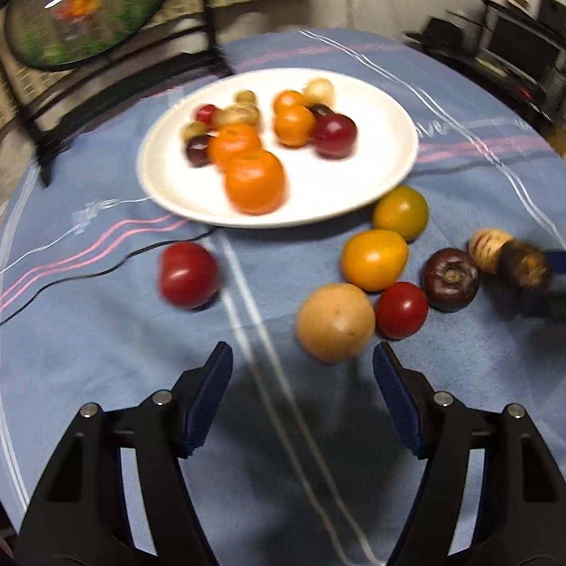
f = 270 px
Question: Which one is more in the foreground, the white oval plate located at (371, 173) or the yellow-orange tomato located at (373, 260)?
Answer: Going with the yellow-orange tomato.

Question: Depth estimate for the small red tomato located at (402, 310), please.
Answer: About 13.7 cm from the camera.

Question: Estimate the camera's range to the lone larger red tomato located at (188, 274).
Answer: 14.2 cm from the camera.

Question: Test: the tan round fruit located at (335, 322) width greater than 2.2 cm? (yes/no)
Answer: yes

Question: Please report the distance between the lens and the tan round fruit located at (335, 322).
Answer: 13.2 cm from the camera.

